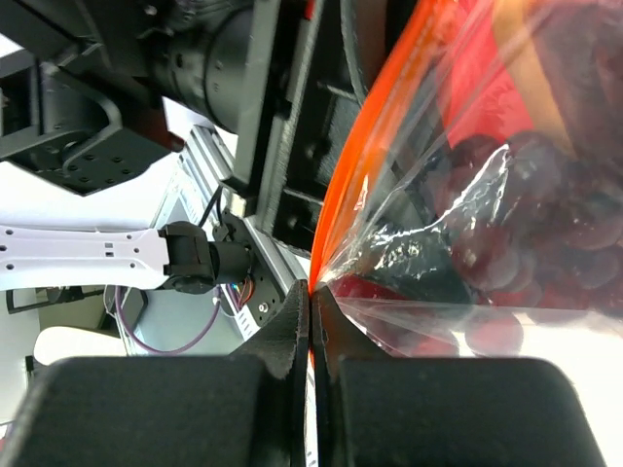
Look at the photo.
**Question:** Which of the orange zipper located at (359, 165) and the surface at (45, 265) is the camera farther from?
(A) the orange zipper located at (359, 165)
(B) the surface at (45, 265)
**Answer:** (B) the surface at (45, 265)

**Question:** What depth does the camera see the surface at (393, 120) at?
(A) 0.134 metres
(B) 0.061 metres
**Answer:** (A) 0.134 metres

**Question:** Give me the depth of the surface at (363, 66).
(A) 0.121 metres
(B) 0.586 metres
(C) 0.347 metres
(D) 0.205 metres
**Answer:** (A) 0.121 metres

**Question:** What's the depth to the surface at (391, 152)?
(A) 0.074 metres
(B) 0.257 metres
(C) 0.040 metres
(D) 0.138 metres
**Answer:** (D) 0.138 metres

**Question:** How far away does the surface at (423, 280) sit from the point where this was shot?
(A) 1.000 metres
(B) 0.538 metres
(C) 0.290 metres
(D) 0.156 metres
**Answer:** (D) 0.156 metres

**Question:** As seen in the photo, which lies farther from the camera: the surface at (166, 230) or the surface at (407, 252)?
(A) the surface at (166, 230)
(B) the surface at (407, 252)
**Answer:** (A) the surface at (166, 230)

